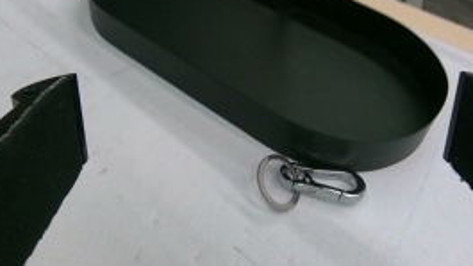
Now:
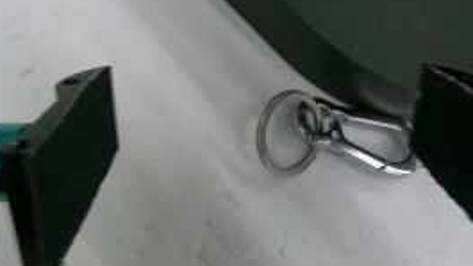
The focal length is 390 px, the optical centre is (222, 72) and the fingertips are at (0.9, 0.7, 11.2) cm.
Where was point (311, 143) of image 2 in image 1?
[294, 188]
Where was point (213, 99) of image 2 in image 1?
[226, 173]
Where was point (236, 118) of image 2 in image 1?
[243, 182]
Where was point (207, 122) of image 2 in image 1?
[225, 186]
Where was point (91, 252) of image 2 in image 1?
out of view
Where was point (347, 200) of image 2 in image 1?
[326, 223]
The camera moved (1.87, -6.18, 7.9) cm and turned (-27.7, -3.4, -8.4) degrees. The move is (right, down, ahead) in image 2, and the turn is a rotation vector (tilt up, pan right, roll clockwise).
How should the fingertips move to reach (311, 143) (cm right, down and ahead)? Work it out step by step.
Same point in image 1: (294, 188)
Lens distortion: small
With the camera's turn undone = (294, 188) rotated by (27.7, 3.4, 8.4) degrees = (312, 7)
Disparity in y = 7 - 143 = -136 px
Pixels from centre = 7 - 72 = -65 px
Depth = (focal length * move down - pixels from centre * move ahead) / disparity = (390 * (-6.18) - (-65) * 7.9) / (-136) = (-2410.2 - (-513.5)) / (-136) = -1896.7 / (-136) = 13.9 cm
Right of the camera = (x - centre x) * depth / focal length = (311 - 222) * 13.9 / 390 = 3.2 cm
Down from the camera = (y - centre y) * depth / focal length = (143 - 72) * 13.9 / 390 = 2.5 cm
Offset = (right, down, depth) - fingertips = (3.2, 2.5, 13.9) - (0.9, 0.7, 11.2) = (2.3, 1.8, 2.7) cm
Between the fingers? no
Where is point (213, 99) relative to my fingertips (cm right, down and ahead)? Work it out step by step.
Same point in image 1: (226, 173)
Lens distortion: small
With the camera's turn undone = (226, 173) rotated by (27.7, 3.4, 8.4) degrees = (249, -17)
Disparity in y = -17 - 99 = -116 px
Pixels from centre = -17 - 72 = -89 px
Depth = (focal length * move down - pixels from centre * move ahead) / disparity = (390 * (-6.18) - (-89) * 7.9) / (-116) = (-2410.2 - (-703.1)) / (-116) = -1707.1 / (-116) = 14.7 cm
Right of the camera = (x - centre x) * depth / focal length = (213 - 222) * 14.7 / 390 = -0.3 cm
Down from the camera = (y - centre y) * depth / focal length = (99 - 72) * 14.7 / 390 = 1.0 cm
Offset = (right, down, depth) - fingertips = (-0.3, 1.0, 14.7) - (0.9, 0.7, 11.2) = (-1.2, 0.3, 3.5) cm
Between the fingers? no
